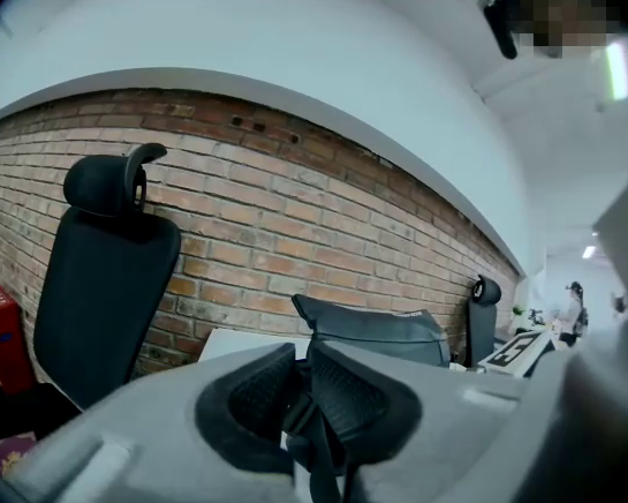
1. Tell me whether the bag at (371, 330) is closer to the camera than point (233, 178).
yes
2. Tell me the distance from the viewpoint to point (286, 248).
50.5 cm
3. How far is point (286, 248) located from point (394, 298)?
47.5 cm
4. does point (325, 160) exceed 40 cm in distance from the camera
yes
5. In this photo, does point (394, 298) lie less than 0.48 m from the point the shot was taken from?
no
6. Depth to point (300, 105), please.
42.3 cm
